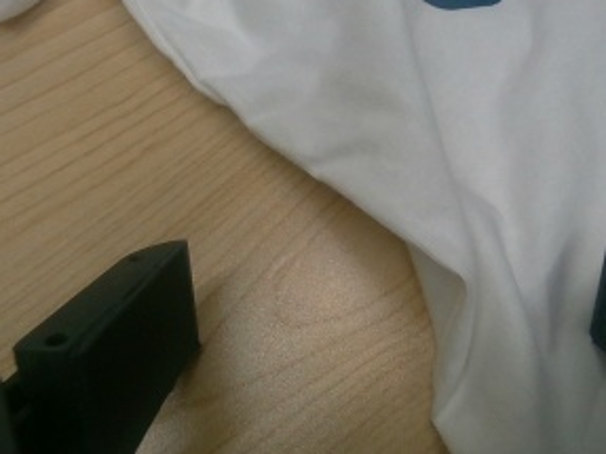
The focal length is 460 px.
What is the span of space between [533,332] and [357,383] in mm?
40

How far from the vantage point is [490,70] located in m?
0.125

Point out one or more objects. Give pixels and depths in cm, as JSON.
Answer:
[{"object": "shirt", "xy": [585, 140], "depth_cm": 11.3}]

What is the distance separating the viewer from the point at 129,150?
0.124m

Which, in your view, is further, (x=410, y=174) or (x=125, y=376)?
(x=410, y=174)

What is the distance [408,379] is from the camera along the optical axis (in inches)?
3.68

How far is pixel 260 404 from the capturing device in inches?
3.72

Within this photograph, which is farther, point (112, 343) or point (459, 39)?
point (459, 39)

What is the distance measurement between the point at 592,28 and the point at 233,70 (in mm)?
107

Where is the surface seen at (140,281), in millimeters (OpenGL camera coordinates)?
(-25, -9, -75)

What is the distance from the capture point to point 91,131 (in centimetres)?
12.7

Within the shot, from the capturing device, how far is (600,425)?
86 millimetres

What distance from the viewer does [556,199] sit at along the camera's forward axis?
107mm

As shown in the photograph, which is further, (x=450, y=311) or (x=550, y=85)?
(x=550, y=85)

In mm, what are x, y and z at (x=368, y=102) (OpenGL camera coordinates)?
(18, 34, -123)

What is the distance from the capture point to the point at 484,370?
92 mm

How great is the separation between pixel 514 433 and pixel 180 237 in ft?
0.278

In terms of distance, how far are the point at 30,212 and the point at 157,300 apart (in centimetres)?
6.1
